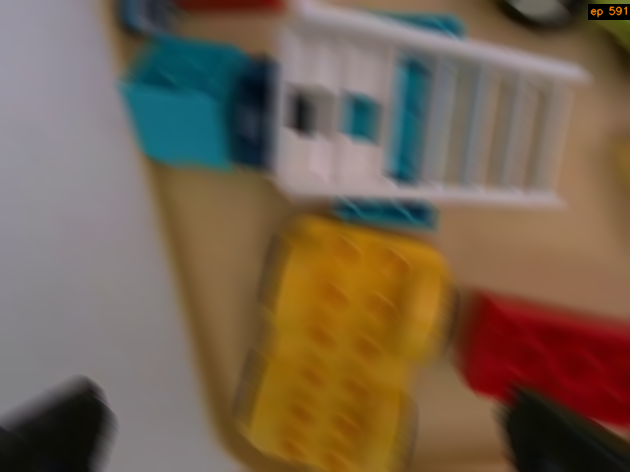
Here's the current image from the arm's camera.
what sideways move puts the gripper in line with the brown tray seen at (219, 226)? Left: 3.4 cm
